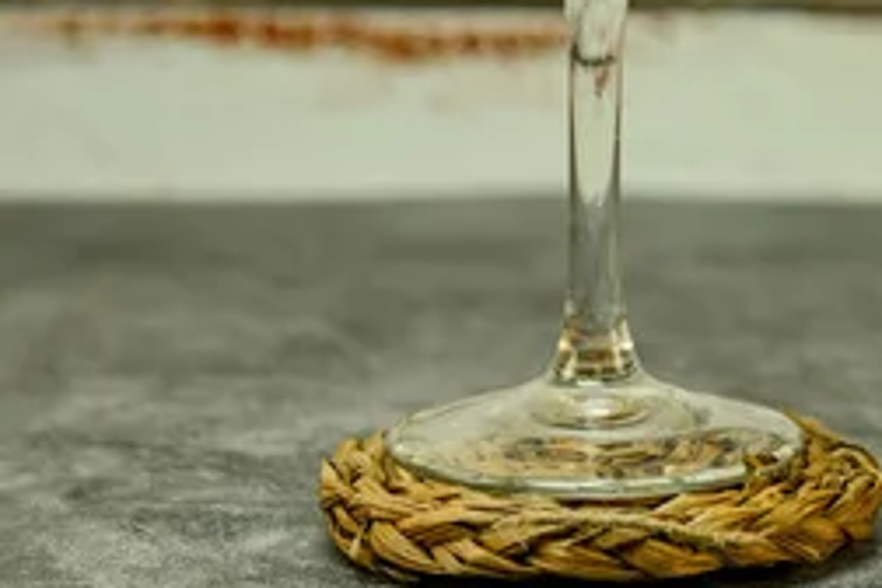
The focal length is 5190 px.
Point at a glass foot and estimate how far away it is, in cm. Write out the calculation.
Position in the image: (596, 439)
Edge pixels: (386, 442), (799, 439)
Size in the image = sqrt((799 - 386)**2 + (442 - 439)**2) = 413 px
True size ~ 6.8 cm
Depth = focal length * true size / size in the image = 5190 * 6.8 / 413 = 85.5 cm
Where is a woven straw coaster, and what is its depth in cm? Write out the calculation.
Position in the image: (596, 530)
Edge pixels: (330, 523), (876, 509)
Size in the image = sqrt((876 - 330)**2 + (523 - 509)**2) = 546 px
True size ~ 8.7 cm
Depth = focal length * true size / size in the image = 5190 * 8.7 / 546 = 82.7 cm
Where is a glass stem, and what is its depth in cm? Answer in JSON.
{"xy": [596, 176], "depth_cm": 86.0}
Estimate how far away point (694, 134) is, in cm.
121.8
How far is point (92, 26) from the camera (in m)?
1.21
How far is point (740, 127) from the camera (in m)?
1.22
